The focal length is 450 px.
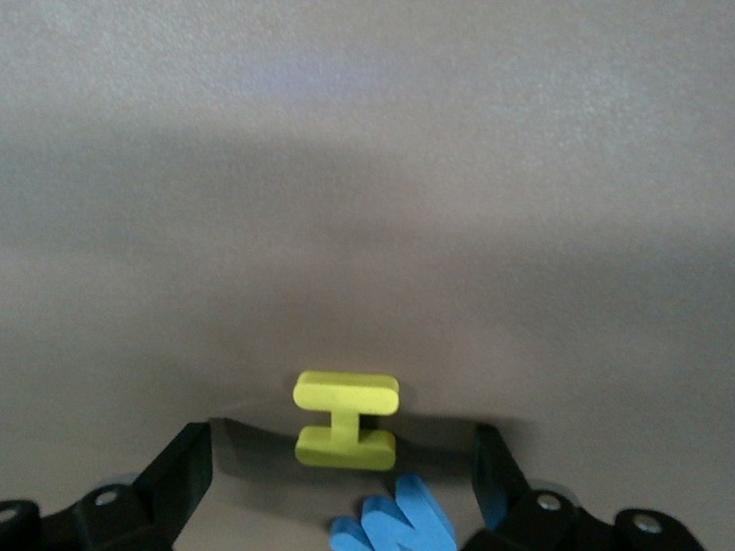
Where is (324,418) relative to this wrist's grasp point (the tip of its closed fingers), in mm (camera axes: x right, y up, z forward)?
(-5, 18, -23)

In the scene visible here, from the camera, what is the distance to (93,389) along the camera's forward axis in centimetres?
14.4

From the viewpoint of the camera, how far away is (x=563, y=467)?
14.1 centimetres

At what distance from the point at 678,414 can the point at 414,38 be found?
132 mm

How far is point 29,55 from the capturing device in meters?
0.117

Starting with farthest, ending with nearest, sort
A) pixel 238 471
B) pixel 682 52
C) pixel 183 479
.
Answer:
pixel 238 471
pixel 183 479
pixel 682 52

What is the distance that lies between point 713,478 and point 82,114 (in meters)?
0.215

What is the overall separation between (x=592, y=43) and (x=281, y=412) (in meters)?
0.134

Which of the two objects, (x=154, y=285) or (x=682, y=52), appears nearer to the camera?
(x=682, y=52)

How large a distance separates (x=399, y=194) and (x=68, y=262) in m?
0.101

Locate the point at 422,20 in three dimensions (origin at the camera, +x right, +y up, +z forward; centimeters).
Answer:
(1.3, 6.4, 10.9)

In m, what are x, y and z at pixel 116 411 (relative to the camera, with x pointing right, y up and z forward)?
(-0.084, -0.043, 0.146)

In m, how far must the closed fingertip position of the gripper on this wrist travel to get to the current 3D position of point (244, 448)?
0.037

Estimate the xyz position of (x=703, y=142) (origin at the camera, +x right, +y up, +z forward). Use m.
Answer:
(0.084, 0.035, 0.112)

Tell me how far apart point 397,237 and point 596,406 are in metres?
0.080

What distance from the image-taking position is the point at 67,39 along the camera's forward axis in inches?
4.53

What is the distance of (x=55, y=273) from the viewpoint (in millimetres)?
134

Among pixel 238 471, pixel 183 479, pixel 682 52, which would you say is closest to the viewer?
pixel 682 52

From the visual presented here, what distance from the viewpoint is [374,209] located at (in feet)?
0.401

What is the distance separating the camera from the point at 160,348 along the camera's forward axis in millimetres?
138

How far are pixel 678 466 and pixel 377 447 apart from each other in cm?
9.5

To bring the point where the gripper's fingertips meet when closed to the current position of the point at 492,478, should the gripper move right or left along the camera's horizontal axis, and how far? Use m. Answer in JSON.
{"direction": "right", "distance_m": 0.044}

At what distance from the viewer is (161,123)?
0.392 feet

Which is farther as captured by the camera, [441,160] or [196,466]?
[196,466]

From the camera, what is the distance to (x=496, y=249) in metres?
0.123

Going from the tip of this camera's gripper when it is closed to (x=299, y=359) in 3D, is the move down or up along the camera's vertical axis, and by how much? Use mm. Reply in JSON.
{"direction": "up", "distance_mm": 38}
